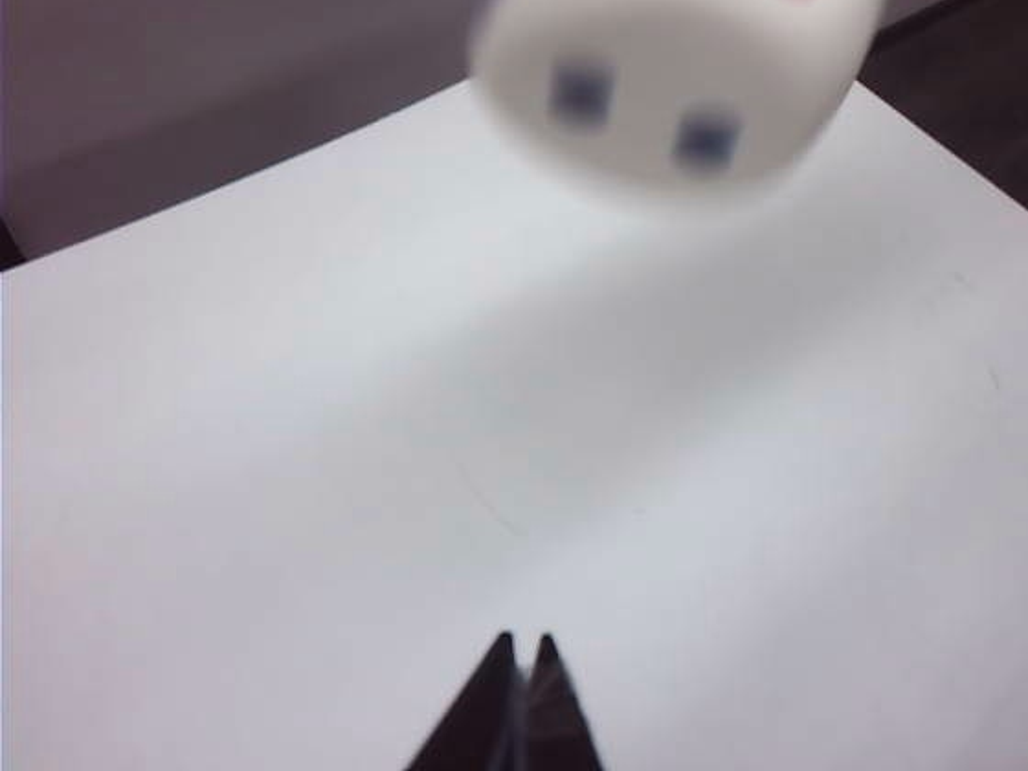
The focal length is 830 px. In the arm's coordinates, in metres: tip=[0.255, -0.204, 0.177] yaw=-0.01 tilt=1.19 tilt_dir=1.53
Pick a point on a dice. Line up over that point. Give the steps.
Dice: at (670, 41)
Spot straight below the gripper: below the picture
Gap right in the picture ≈ 0.020 m
Gap up in the picture ≈ 0.117 m
Picture right, in the arm's axes = (cos(yaw), sin(yaw)) = (cos(-0.01), sin(-0.01)) = (1.000, -0.010)
Picture up, in the arm's axes = (-sin(yaw), cos(yaw)) = (0.010, 1.000)
Move = gap right * picture right + gap up * picture up = 0.020 * (1.000, -0.010) + 0.117 * (0.010, 1.000) = (0.021, 0.117) m
Goal = tip + move = (0.255, -0.204) + (0.021, 0.117) = (0.276, -0.087) m
Length of the move = sqrt(0.021^2 + 0.117^2) = 0.119 m
Lined up already (within 0.02 m)? 0.119 >= 0.02, so no
